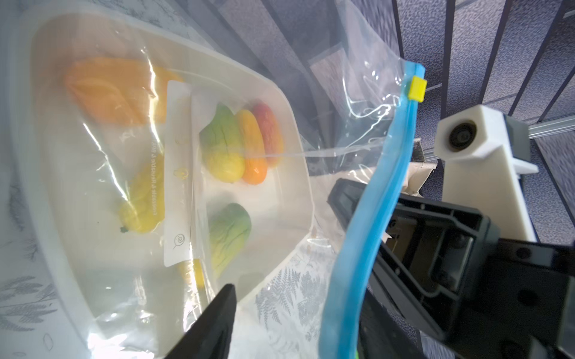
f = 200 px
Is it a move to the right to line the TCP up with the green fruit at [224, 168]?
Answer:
no
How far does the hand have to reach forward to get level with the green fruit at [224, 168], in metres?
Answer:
0.208
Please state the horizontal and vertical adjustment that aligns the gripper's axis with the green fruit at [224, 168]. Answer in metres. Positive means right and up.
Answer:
[-0.096, -0.034]
